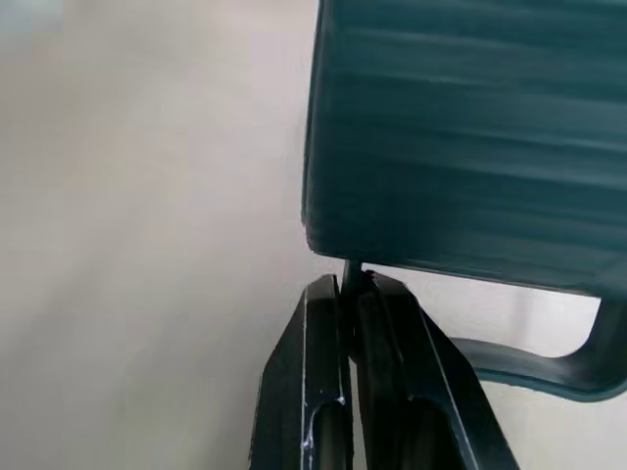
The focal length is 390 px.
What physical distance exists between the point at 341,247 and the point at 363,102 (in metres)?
0.024

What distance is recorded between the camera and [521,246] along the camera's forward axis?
0.062m

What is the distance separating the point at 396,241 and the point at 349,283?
2.0cm

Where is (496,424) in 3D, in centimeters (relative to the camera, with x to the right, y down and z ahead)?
(2.8, 2.9, 5.8)

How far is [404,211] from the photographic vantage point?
0.061m

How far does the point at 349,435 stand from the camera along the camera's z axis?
6.2 centimetres

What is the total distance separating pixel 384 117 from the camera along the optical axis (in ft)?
0.184

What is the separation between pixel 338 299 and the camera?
0.080m

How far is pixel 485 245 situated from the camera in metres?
0.062

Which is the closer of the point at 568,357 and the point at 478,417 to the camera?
the point at 478,417

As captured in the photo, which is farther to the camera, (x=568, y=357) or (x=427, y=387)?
(x=568, y=357)

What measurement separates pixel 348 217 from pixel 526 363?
60 millimetres

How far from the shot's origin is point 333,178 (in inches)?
2.38

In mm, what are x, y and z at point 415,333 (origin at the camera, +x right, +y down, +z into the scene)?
(18, 17, 66)

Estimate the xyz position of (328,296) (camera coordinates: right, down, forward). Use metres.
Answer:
(0.004, 0.013, 0.080)

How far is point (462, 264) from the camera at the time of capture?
6.5cm

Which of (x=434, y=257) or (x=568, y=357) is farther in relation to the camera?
(x=568, y=357)

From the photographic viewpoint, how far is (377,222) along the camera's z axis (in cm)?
6.2

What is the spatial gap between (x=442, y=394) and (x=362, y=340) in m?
0.016

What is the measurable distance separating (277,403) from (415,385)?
0.071ft

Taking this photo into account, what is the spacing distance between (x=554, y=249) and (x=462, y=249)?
1.4 centimetres
